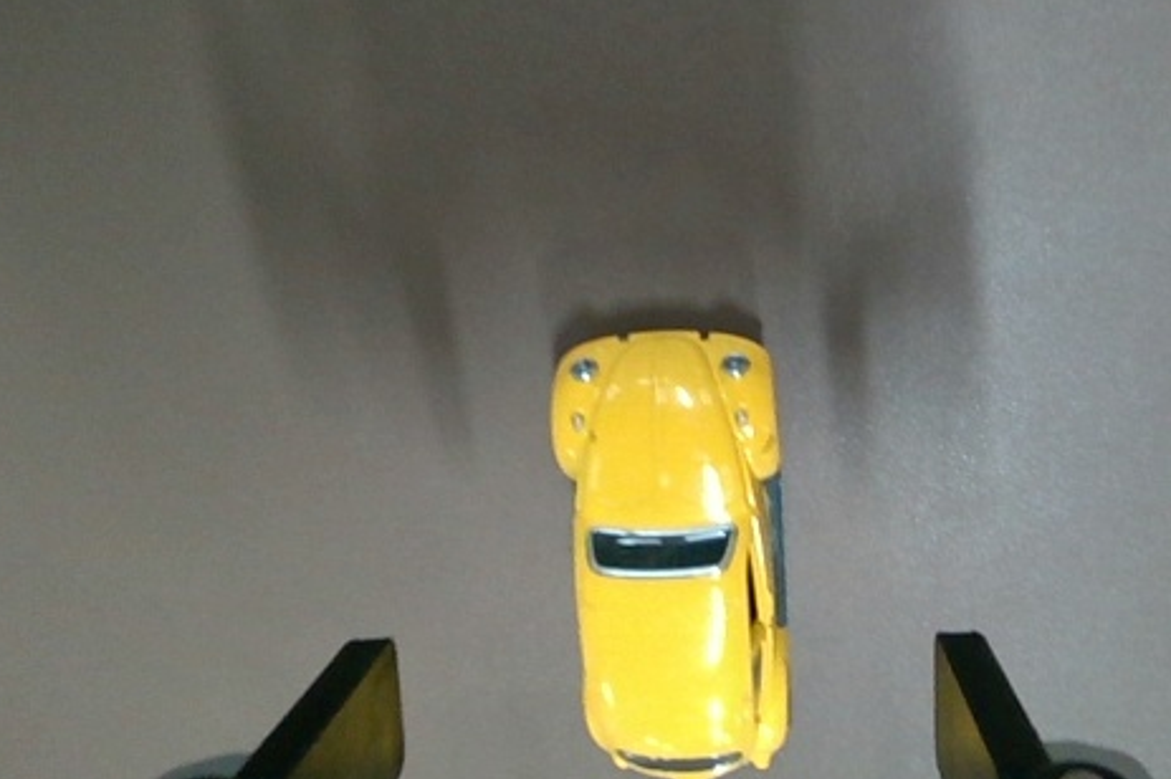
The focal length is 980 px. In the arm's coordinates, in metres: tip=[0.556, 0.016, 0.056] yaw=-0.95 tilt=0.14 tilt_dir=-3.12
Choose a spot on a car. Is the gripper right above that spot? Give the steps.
Car: pixel (671, 550)
Going straight down, the gripper lands at: (681, 606)
Gap right in the picture ≈ -0.001 m
Gap up in the picture ≈ 0.012 m
Picture right, in the arm's axes = (cos(yaw), sin(yaw)) = (cos(-0.95), sin(-0.95)) = (0.582, -0.813)
Picture up, in the arm's axes = (-sin(yaw), cos(yaw)) = (0.813, 0.582)
Move = gap right · picture right + gap up · picture up = -0.001 · (0.582, -0.813) + 0.012 · (0.813, 0.582) = (0.009, 0.008) m
Target = tip + move = (0.556, 0.016) + (0.009, 0.008) = (0.565, 0.024) m
Distance to move = √(0.009² + 0.008²) = 0.012 m
Lined up (within 0.02 m)? 0.012 < 0.02, so yes
